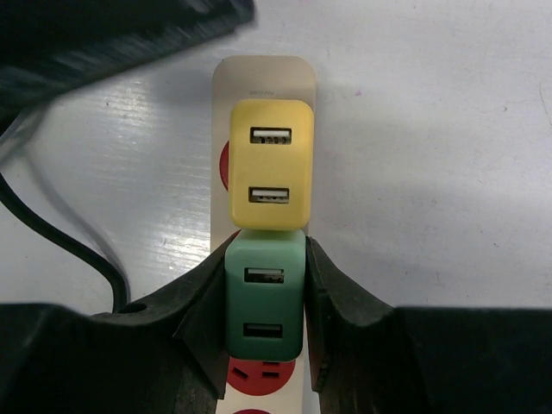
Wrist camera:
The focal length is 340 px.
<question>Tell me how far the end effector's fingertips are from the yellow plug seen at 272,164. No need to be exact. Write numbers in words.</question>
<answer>Sixty-three millimetres</answer>
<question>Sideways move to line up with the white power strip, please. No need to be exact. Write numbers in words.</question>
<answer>Left: three millimetres</answer>
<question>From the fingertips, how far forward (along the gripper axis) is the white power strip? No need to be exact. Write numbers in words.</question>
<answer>Fifty-nine millimetres</answer>
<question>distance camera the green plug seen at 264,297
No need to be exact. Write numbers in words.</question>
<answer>Ninety-nine millimetres</answer>
